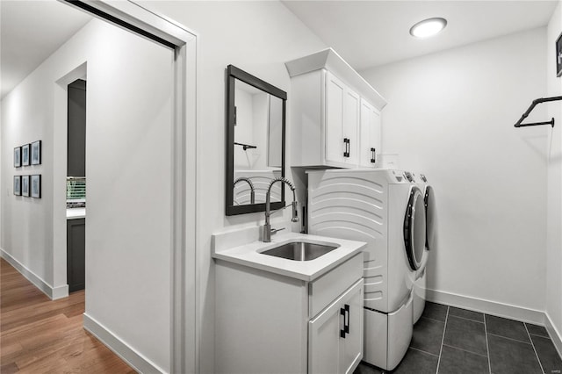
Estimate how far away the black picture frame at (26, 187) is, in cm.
360.7
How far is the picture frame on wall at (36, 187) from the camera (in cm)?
328.4
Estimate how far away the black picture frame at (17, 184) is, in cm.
388.9
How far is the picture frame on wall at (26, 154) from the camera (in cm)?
358.4
